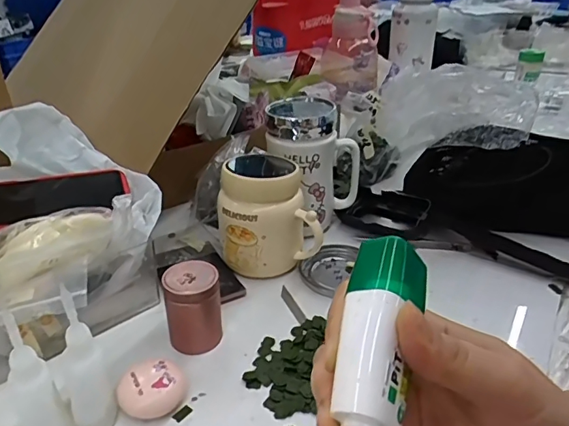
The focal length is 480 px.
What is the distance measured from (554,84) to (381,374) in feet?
2.160

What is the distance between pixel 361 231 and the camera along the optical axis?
1.847 feet

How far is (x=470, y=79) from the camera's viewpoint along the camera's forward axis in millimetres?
555

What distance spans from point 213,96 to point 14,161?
0.829ft

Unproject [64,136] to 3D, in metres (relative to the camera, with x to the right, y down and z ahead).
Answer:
(-0.234, -0.081, 0.507)

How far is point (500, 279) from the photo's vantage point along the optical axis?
0.502 metres

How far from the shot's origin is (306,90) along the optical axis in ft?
2.375

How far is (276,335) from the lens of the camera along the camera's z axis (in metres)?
0.421

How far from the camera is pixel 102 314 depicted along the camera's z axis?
16.37 inches

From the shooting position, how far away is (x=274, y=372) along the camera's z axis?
1.247 ft

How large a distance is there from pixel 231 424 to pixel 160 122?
357 mm

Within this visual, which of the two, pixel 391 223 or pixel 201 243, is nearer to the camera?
pixel 201 243

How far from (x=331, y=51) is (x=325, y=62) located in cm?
4.5

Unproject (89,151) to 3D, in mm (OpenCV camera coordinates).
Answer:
(-204, -64, 499)

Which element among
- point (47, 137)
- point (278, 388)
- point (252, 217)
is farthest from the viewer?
point (47, 137)

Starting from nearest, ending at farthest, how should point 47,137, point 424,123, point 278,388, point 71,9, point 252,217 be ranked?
point 278,388
point 252,217
point 47,137
point 424,123
point 71,9

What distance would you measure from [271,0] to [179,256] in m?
0.796

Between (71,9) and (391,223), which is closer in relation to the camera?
(391,223)

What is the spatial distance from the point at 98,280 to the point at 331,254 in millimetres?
239

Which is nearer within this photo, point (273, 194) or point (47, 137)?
point (273, 194)

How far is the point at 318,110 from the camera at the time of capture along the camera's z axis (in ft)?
1.638

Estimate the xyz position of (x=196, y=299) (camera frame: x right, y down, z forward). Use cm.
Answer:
(-6.9, 6.7, 37.5)

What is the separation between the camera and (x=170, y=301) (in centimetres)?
37.7
